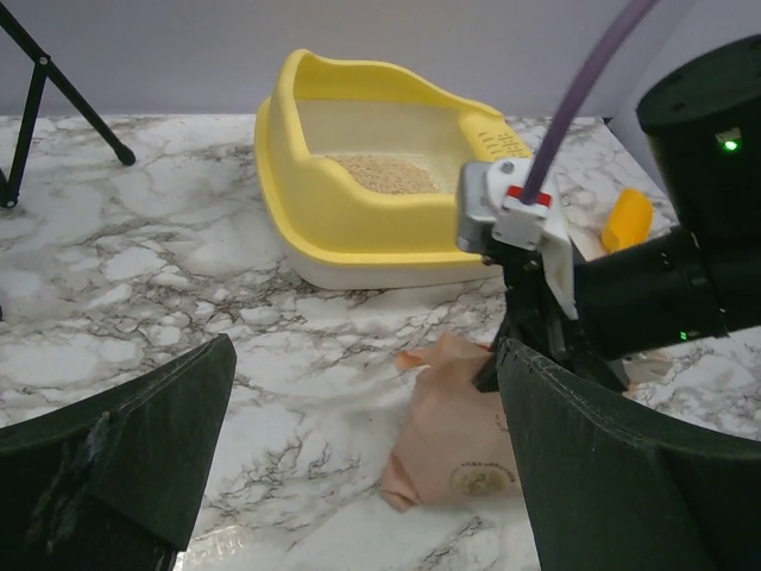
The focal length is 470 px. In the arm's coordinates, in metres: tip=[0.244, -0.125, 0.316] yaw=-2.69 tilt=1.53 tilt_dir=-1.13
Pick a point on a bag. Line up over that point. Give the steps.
Bag: at (458, 441)
Going straight down, the gripper lands at: (290, 529)
Error right in the picture ≈ 0.117 m
Error up in the picture ≈ 0.050 m
Picture right, in the arm's axes = (cos(yaw), sin(yaw)) = (cos(-2.69), sin(-2.69)) = (-0.900, -0.436)
Picture up, in the arm's axes = (-sin(yaw), cos(yaw)) = (0.436, -0.900)
Move = error right · picture right + error up · picture up = 0.117 · (-0.900, -0.436) + 0.050 · (0.436, -0.900) = (-0.084, -0.096) m
New position = tip + move = (0.244, -0.125) + (-0.084, -0.096) = (0.160, -0.221) m
Distance to move = √((-0.084)² + (-0.096)²) = 0.128 m
Lined up before moving (within 0.02 m)? 0.128 ≥ 0.02, so no
